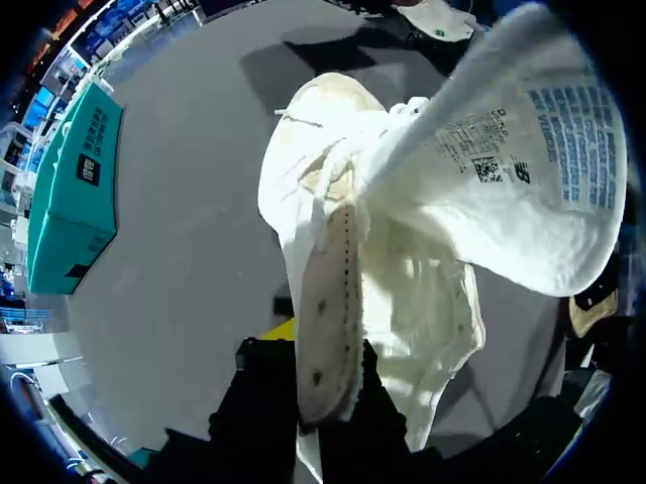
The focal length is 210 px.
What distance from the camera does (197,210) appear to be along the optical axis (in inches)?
8.66

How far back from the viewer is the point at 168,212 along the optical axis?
224 millimetres

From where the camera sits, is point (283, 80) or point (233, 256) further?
point (283, 80)

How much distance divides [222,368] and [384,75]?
0.441 meters

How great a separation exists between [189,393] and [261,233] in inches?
9.34

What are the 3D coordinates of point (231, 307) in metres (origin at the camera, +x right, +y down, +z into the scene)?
(-0.088, 0.068, 0.202)

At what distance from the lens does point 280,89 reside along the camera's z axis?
0.238m

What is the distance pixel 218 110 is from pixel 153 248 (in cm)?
21.1

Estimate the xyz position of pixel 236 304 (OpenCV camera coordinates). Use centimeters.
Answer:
(-8.2, 6.4, 20.2)

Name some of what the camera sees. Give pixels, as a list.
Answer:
- shoe (424,292)
- tongue (525,150)

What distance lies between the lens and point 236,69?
25.6 cm

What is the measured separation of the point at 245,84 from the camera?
246mm

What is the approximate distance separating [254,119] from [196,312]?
24.3cm

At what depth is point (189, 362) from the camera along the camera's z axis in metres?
0.195

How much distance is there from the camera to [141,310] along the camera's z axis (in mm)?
209

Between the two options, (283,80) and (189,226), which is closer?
(189,226)

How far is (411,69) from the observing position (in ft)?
0.765
